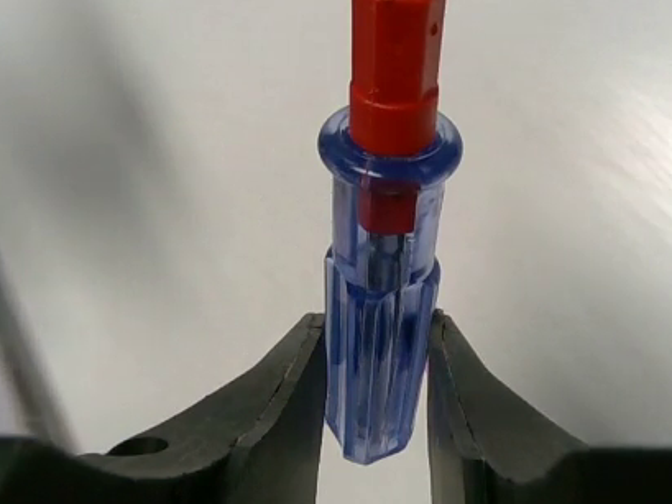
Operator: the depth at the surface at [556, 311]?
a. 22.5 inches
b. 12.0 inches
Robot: b
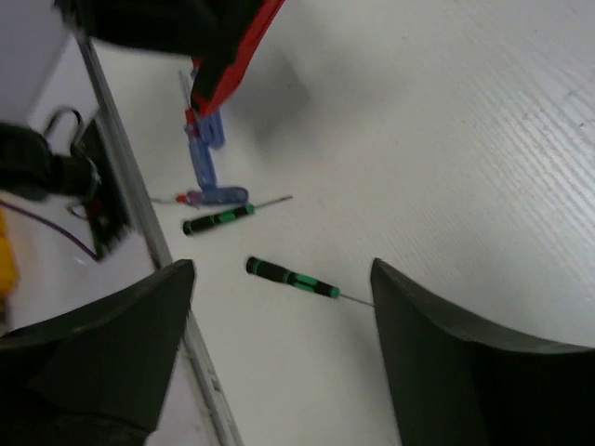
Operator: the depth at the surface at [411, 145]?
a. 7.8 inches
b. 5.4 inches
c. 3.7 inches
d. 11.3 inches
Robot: d
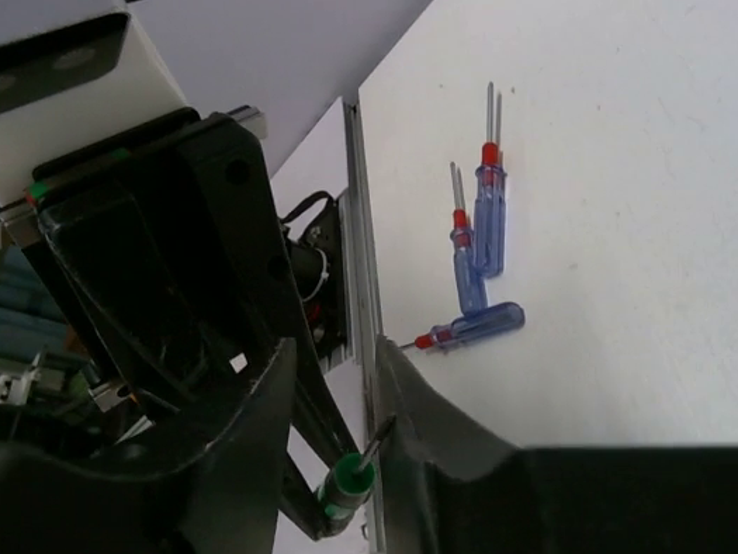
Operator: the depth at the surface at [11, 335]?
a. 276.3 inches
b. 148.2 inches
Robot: b
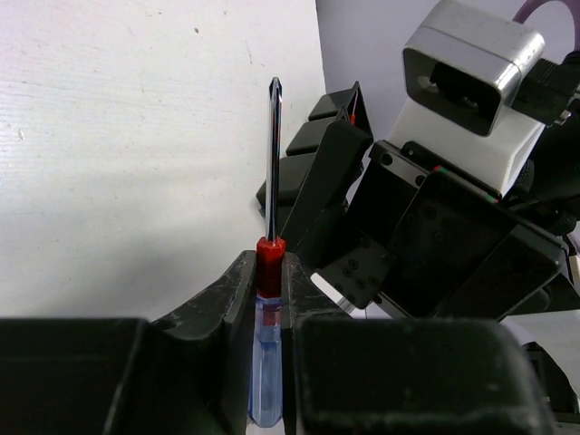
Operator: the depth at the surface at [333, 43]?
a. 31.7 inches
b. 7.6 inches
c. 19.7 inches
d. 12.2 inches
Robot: a
